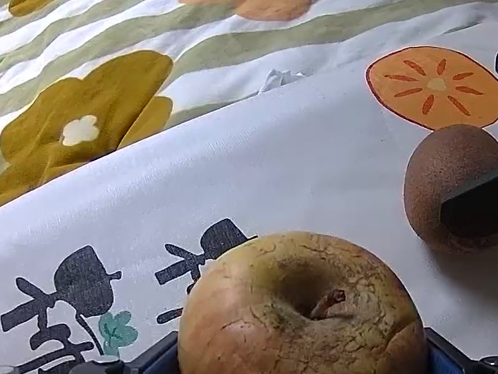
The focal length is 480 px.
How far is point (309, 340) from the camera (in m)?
0.112
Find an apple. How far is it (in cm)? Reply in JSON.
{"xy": [302, 351], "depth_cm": 11.0}
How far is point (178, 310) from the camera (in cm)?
19.1
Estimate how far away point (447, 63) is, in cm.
28.5
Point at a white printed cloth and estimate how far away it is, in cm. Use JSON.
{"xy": [309, 184], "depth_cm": 22.9}
